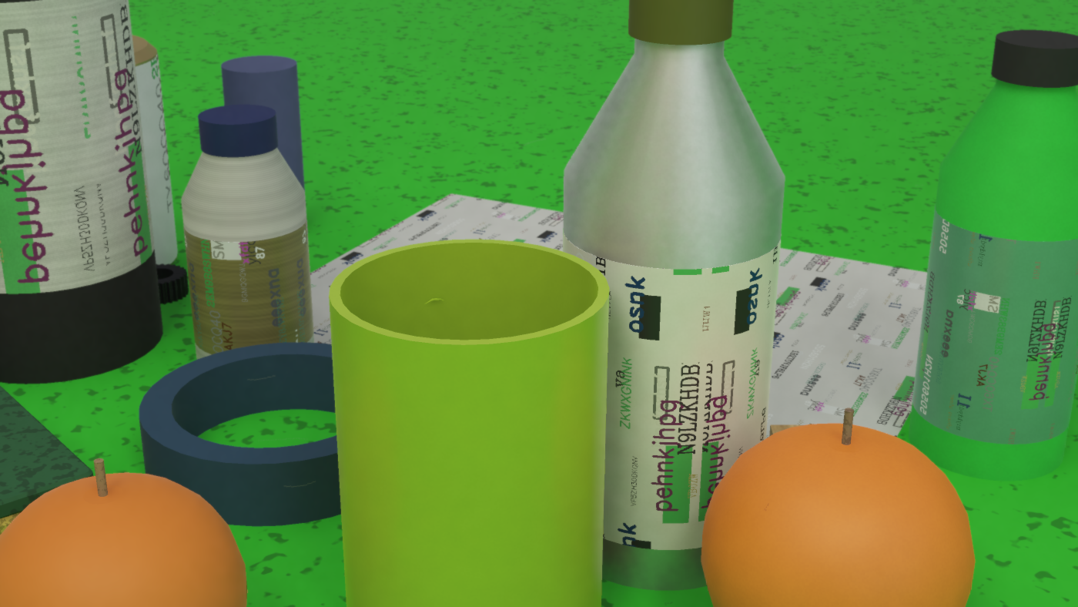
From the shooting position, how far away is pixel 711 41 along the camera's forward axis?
402 millimetres

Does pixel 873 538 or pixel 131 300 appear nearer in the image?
pixel 873 538

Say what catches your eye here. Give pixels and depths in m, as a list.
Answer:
- mug [471,425]: 0.365 m

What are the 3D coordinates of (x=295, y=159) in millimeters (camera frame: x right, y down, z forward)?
(-125, -74, 732)

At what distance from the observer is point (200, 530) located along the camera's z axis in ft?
1.24

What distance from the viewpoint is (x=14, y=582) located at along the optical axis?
0.36 m

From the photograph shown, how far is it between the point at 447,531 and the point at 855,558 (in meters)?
0.11

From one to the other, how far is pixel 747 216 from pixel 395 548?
136mm

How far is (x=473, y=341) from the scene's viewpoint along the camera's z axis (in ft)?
1.17

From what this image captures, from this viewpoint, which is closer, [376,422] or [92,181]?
[376,422]

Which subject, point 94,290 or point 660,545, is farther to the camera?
point 94,290

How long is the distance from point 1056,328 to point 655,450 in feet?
0.53

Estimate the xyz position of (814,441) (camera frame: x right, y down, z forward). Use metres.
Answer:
(0.076, 0.038, 0.394)

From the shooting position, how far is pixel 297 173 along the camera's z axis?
73.7cm

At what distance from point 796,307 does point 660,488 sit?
0.25 m

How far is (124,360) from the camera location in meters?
0.60

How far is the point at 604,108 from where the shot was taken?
420 millimetres

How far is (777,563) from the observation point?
0.38 m
